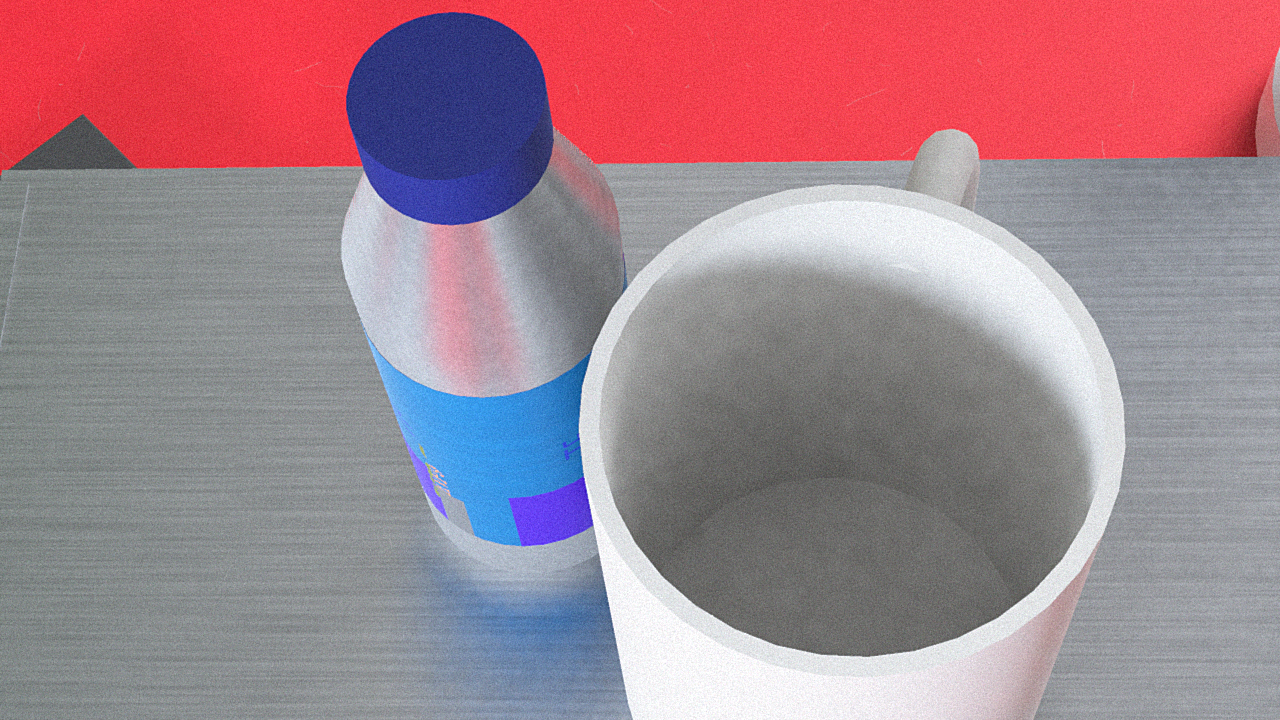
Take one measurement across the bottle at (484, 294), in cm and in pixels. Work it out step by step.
Physical size ≈ 4.5 cm
Endpoints: (367, 336), (621, 247)
Apparent size = √((621 − 367)² + (336 − 247)²) = 269 px
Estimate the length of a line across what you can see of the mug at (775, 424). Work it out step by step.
Physical size ≈ 8.1 cm
Endpoints: (579, 424), (1123, 424)
Apparent size = 1123 − 579 = 544 px
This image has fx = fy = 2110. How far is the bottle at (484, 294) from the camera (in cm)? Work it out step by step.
Depth = focal length × physical size / apparent size = 2110 × 4.5 / 269 = 35.3 cm
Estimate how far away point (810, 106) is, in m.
0.736
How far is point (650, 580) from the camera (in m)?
0.304
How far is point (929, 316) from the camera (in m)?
0.358
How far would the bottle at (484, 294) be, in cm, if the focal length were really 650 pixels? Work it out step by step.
Depth = focal length × physical size / apparent size = 650 × 4.5 / 269 = 10.9 cm
